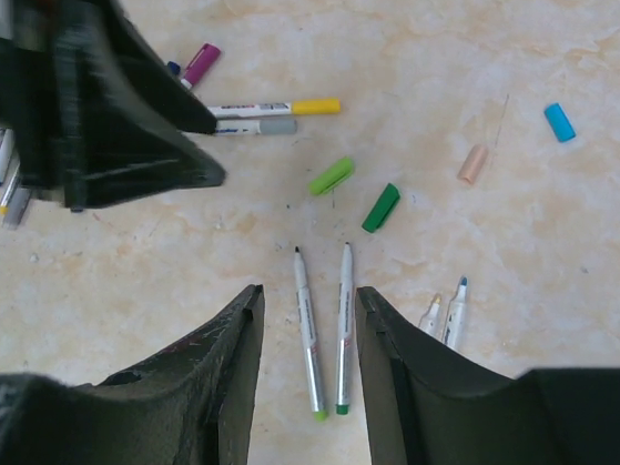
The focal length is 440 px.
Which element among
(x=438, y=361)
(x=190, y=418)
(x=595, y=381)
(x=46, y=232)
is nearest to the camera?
(x=595, y=381)

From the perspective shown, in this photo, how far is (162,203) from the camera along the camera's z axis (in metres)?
0.384

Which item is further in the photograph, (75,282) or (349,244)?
(75,282)

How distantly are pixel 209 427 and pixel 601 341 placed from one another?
1.107 feet

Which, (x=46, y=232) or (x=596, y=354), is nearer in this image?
(x=596, y=354)

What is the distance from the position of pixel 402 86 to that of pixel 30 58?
28.4cm

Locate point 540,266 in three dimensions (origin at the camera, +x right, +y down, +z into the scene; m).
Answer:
(0.178, 0.027, 0.328)

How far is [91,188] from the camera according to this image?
217mm

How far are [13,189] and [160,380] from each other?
0.412 metres

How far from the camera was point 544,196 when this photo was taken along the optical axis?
33.7cm

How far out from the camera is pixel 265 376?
343mm

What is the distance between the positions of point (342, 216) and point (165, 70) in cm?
17.5

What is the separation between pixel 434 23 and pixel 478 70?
59 millimetres

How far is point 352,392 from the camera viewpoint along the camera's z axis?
1.088ft

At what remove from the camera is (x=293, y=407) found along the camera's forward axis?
33.6 cm

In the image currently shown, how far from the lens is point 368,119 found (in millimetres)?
370

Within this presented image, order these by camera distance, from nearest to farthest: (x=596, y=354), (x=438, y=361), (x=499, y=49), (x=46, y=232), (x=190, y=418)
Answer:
1. (x=190, y=418)
2. (x=438, y=361)
3. (x=596, y=354)
4. (x=499, y=49)
5. (x=46, y=232)

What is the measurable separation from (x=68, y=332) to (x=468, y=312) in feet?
1.091

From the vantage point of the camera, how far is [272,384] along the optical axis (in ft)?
1.120

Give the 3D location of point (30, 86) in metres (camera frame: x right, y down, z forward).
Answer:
(-0.109, -0.057, 0.170)

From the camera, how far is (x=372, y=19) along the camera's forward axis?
1.270ft

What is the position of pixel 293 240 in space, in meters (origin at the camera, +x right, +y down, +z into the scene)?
(-0.013, 0.006, 0.360)

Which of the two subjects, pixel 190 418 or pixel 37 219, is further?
pixel 37 219
